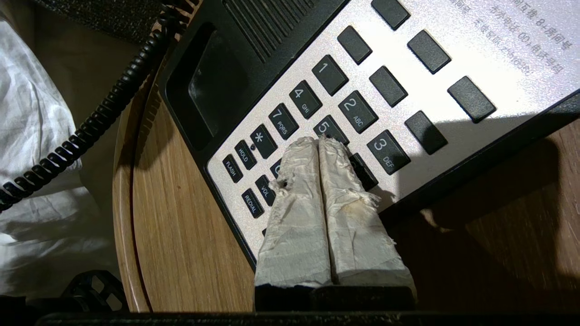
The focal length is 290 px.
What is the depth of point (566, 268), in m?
0.121
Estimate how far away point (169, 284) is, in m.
0.243
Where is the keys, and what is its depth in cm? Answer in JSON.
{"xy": [330, 74], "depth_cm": 12.1}
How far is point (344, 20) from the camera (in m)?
0.118
